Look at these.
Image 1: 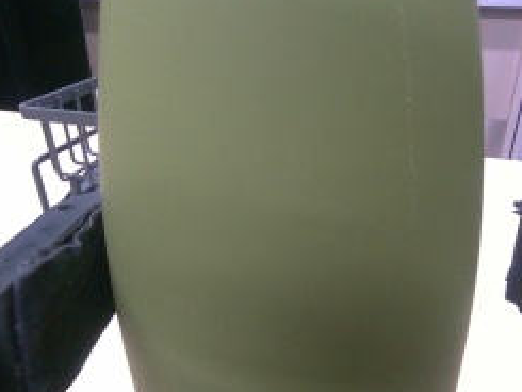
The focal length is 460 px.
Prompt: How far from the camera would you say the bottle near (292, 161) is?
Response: Maybe 52 millimetres.

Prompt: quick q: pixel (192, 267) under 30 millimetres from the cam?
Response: No

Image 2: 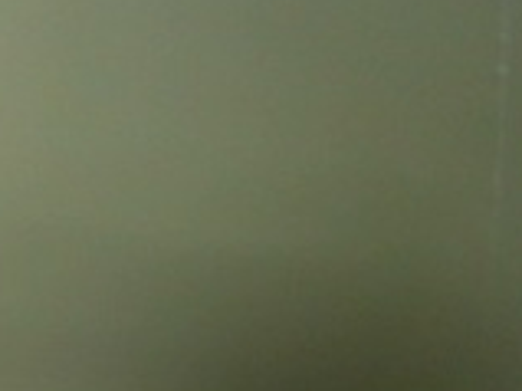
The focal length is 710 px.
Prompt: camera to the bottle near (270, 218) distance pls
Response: It's about 52 millimetres away.

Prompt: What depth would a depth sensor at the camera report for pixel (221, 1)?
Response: Roughly 49 millimetres.

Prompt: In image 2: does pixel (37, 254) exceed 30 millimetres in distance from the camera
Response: Yes

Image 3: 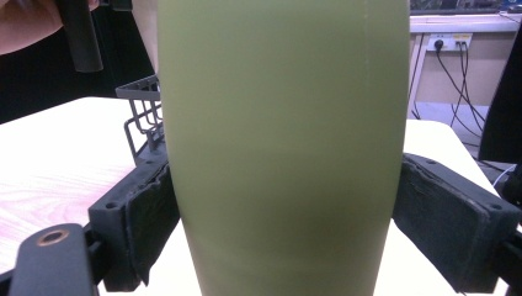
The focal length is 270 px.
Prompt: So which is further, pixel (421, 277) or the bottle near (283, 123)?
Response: That would be pixel (421, 277).

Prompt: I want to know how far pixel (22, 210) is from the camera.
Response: Estimated at 284 millimetres.

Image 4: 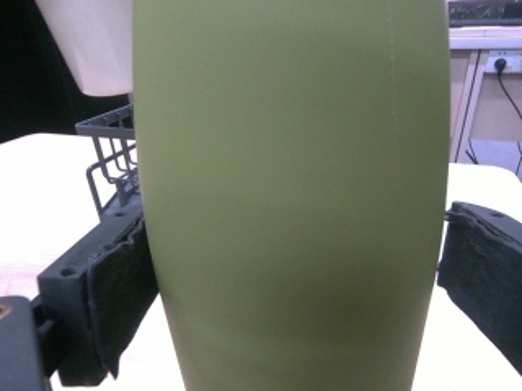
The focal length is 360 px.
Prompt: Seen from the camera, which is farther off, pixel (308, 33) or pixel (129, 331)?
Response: That would be pixel (129, 331).

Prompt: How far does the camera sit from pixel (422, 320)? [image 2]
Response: Its depth is about 56 millimetres.

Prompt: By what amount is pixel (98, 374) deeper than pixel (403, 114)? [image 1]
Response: Around 193 millimetres, I think.

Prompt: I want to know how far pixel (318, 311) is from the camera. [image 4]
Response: Looks like 61 millimetres.

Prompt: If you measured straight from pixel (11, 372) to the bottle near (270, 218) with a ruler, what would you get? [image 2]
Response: Roughly 27 millimetres in a straight line.

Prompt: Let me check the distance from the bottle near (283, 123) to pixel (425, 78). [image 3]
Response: Best guess: 1620 millimetres.

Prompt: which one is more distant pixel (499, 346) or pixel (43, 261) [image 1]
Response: Pixel (499, 346), by depth.

